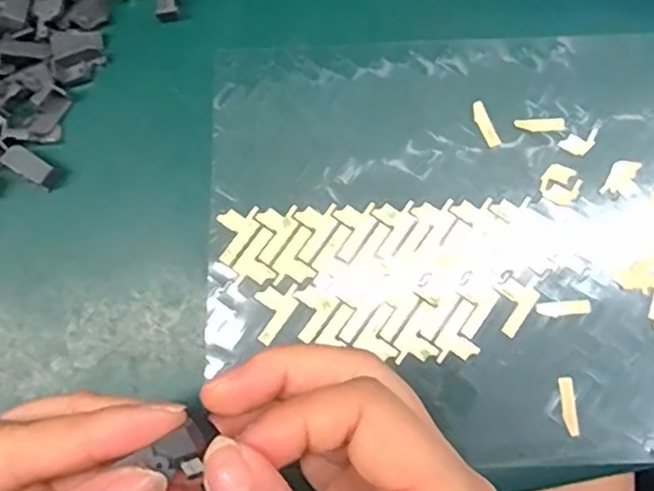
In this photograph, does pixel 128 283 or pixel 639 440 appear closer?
pixel 639 440

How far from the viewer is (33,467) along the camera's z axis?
0.178 metres

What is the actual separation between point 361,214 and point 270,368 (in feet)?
0.354

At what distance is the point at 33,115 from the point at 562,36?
0.240m

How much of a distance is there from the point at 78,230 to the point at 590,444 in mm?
234

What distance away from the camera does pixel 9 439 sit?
0.582ft

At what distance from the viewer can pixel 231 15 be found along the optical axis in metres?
0.303

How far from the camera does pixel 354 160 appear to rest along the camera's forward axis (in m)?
0.283

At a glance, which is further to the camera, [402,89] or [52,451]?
[402,89]

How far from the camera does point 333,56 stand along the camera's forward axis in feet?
0.955

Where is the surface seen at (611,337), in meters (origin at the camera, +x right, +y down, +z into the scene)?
(0.117, 0.038, 0.261)

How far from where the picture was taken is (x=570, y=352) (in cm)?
26.2

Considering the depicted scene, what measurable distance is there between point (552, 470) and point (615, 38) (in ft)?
0.615

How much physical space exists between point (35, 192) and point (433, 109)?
0.592ft

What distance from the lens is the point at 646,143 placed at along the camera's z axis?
26.9cm

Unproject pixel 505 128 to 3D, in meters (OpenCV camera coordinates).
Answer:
(0.078, -0.051, 0.277)

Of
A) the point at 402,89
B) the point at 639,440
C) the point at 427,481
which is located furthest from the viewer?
the point at 402,89

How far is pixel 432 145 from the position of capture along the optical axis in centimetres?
27.9

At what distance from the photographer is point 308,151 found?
0.942 feet

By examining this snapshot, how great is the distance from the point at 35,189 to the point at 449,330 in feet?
0.628

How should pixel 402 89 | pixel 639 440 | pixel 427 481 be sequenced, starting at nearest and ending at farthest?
pixel 427 481, pixel 639 440, pixel 402 89

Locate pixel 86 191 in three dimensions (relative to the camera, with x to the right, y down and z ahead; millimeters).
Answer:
(-107, -25, 301)

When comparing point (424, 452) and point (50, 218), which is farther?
point (50, 218)
